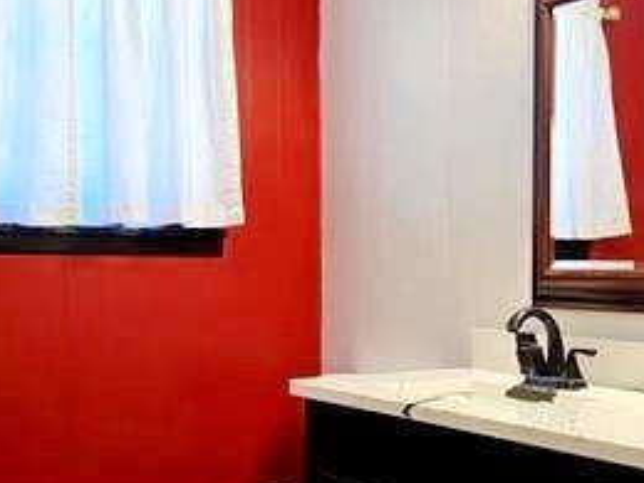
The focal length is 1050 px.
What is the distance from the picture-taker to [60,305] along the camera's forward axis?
3.08 metres

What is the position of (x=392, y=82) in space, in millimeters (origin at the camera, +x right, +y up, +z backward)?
(212, 469, -3137)

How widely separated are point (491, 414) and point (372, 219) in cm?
139

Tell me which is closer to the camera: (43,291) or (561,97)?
(561,97)

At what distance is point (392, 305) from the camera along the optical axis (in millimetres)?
3133

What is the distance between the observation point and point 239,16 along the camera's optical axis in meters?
3.37

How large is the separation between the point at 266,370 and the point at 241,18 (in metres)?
1.12

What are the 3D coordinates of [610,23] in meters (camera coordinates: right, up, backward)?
(0.66, 0.50, -2.38)

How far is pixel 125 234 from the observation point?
3.15 meters

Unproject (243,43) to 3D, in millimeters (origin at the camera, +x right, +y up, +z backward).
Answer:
(-241, 623, -3381)

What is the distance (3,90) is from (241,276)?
0.89 m

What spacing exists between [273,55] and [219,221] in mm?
600

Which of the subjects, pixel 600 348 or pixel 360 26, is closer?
pixel 600 348

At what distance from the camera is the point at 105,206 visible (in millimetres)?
3078

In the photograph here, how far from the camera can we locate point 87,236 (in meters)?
3.10

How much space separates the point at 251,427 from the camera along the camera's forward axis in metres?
3.37

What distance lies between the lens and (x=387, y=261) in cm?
316

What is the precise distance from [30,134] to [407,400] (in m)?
1.42

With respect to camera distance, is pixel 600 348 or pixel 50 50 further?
pixel 50 50

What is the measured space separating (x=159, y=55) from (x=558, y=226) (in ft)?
4.33

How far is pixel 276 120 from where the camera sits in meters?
3.44
